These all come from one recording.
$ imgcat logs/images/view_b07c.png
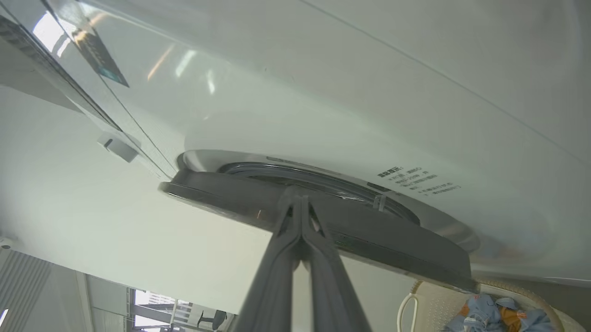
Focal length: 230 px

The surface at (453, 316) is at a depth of 481 mm.
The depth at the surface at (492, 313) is 459 mm.
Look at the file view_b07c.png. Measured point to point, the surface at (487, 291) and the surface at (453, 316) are 96 mm apart.
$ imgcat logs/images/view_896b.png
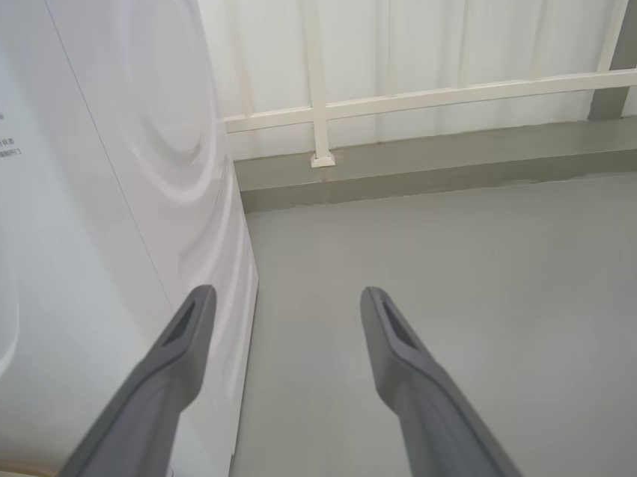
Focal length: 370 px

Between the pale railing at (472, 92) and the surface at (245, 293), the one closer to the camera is the surface at (245, 293).
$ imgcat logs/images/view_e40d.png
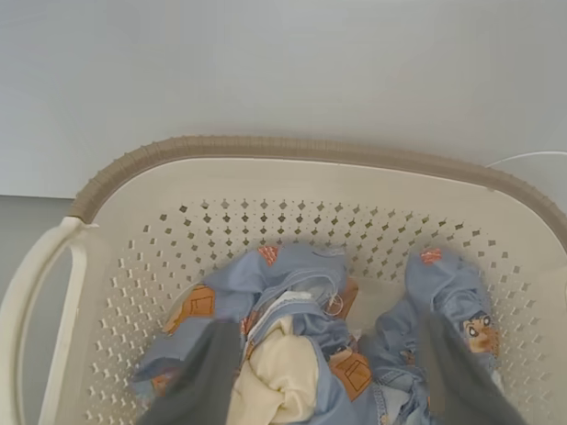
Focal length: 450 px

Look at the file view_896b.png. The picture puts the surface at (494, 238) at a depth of 879 mm.
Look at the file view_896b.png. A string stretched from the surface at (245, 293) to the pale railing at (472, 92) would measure 865 mm.
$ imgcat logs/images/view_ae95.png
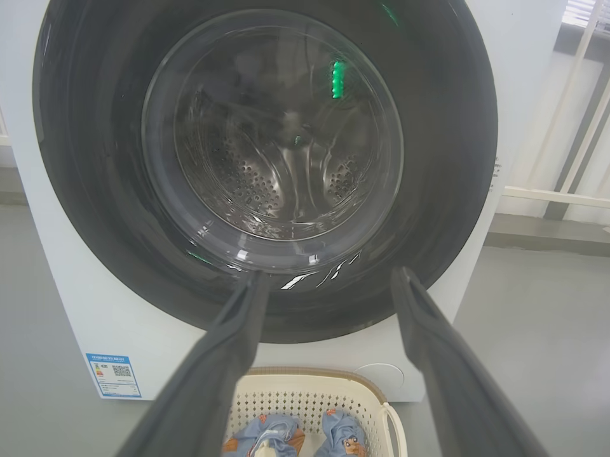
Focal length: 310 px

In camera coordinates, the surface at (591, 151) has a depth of 1241 mm.
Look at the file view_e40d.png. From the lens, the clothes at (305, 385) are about 237 mm away.
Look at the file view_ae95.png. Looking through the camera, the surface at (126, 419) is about 547 mm away.
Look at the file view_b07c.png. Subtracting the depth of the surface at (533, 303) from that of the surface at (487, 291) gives 69 mm.
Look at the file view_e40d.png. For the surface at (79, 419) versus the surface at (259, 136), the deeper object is the surface at (259, 136).
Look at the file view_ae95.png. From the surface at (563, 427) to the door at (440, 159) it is 655 mm.
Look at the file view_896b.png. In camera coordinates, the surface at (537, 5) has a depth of 1013 mm.
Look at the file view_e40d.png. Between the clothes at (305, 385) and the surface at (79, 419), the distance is 114 mm.
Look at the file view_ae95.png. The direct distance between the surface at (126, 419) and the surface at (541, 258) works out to 1502 mm.
